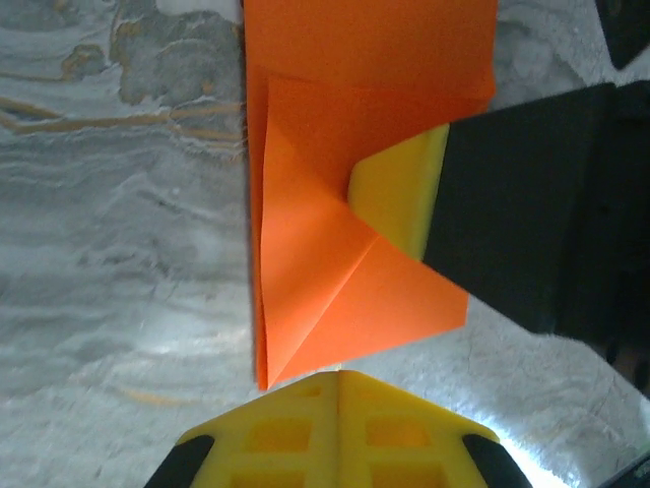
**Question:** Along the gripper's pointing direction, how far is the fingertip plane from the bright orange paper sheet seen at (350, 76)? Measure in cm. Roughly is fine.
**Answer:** 7 centimetres

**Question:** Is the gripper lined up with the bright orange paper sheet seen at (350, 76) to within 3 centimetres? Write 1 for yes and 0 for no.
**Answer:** 0

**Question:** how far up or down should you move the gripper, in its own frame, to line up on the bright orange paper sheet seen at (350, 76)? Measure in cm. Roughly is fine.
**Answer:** up by 7 centimetres

